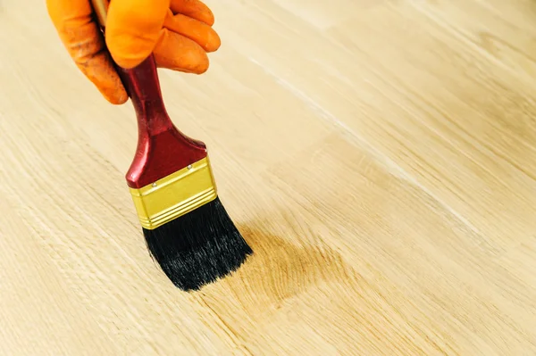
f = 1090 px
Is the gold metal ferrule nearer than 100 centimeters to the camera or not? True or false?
True
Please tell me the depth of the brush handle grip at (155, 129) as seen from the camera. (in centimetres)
Depth: 64.2 centimeters.
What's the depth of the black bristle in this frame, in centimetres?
That's 69.5 centimeters.
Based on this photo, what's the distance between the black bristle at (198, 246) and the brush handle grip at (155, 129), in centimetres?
I get 9.2 centimeters.
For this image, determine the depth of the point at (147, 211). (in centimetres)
Depth: 66.5 centimeters.
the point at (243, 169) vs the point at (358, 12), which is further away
Looks like the point at (358, 12).
